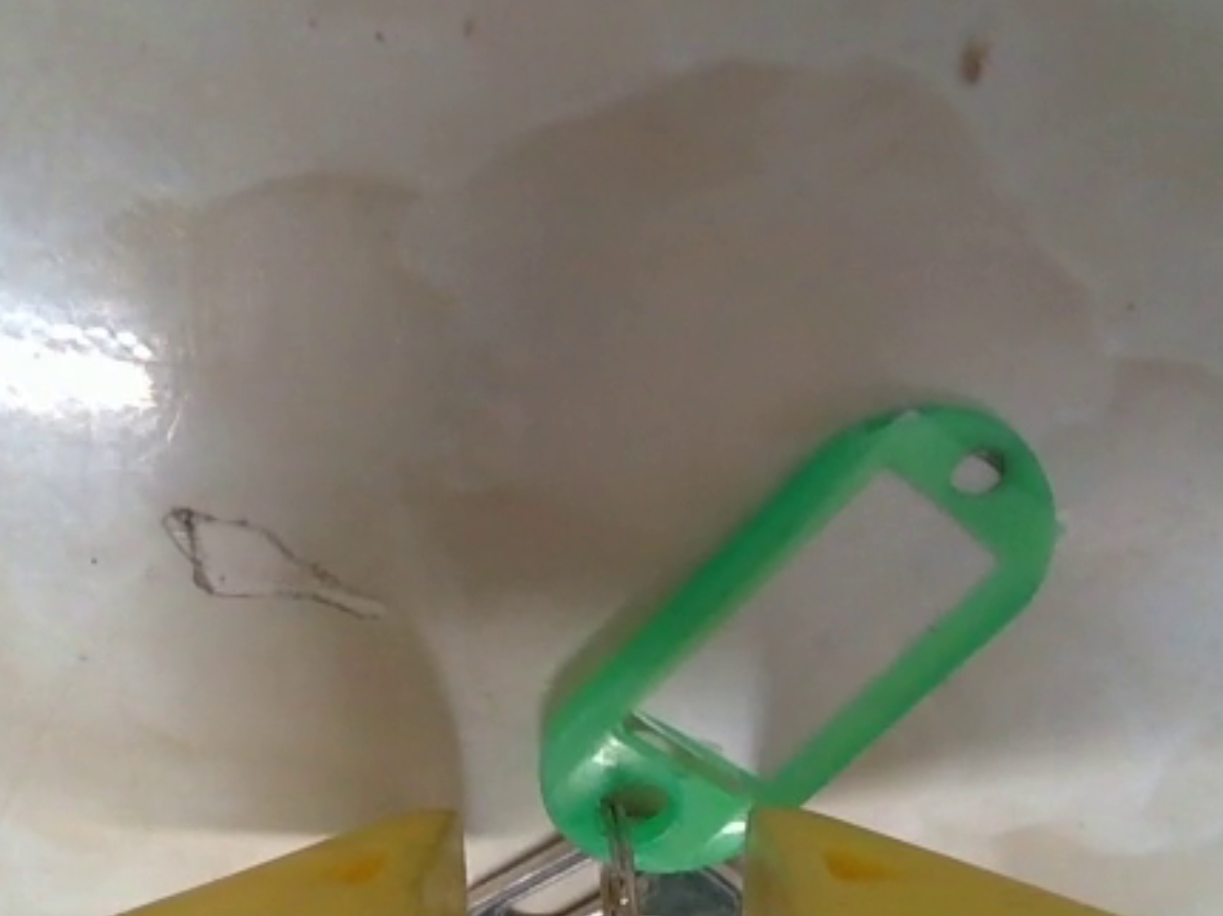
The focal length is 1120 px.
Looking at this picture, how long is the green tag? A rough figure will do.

0.05 metres

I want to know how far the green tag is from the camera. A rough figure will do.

0.10 metres

